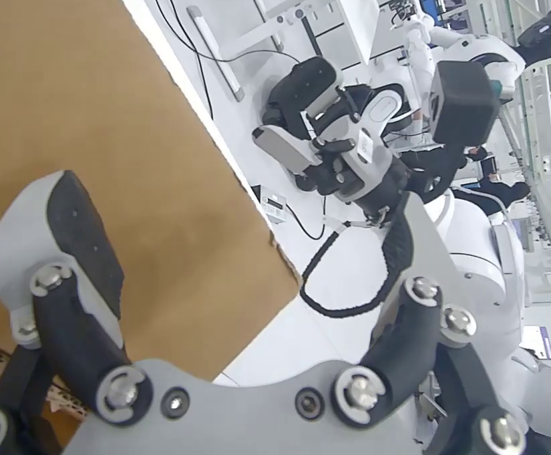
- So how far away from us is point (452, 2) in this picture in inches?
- 190.1in
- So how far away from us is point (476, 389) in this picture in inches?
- 3.2in
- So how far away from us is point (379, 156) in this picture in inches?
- 11.1in
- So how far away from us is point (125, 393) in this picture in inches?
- 2.3in
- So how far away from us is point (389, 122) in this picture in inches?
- 68.0in
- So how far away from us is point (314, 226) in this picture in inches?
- 83.5in
